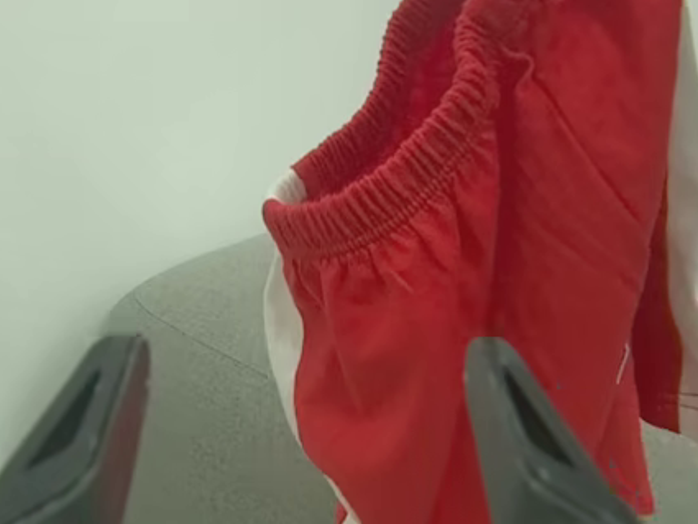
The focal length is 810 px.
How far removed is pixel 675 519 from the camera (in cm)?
40.3

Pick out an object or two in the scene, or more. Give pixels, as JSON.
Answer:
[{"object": "shorts", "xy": [524, 248]}]

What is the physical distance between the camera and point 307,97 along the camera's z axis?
2.599 feet

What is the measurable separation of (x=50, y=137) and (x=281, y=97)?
24.4 cm

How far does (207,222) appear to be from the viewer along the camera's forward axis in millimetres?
740

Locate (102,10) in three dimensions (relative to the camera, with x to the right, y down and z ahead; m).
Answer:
(-0.182, -0.187, 0.593)

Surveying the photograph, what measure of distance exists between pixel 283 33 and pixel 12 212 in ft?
0.981

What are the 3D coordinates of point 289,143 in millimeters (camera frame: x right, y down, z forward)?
(-58, -115, 787)

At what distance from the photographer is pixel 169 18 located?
641 mm

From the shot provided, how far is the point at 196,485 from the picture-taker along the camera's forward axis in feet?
1.725

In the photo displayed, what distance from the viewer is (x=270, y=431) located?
48.7 centimetres

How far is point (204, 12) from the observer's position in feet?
2.181

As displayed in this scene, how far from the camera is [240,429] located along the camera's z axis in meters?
0.502
